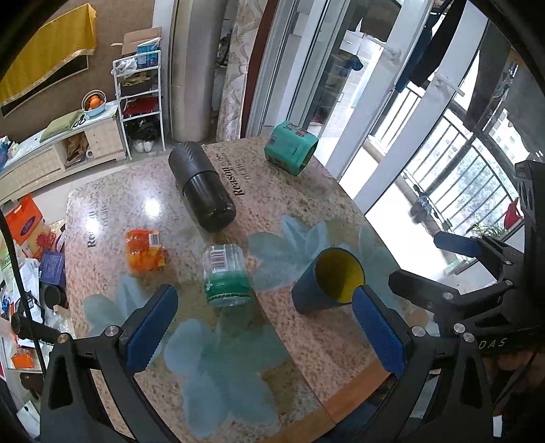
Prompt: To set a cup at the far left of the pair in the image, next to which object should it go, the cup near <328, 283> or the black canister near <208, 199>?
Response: The black canister

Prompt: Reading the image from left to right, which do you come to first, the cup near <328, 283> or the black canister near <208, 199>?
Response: The black canister

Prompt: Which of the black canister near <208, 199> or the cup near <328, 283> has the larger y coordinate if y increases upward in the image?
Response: The black canister

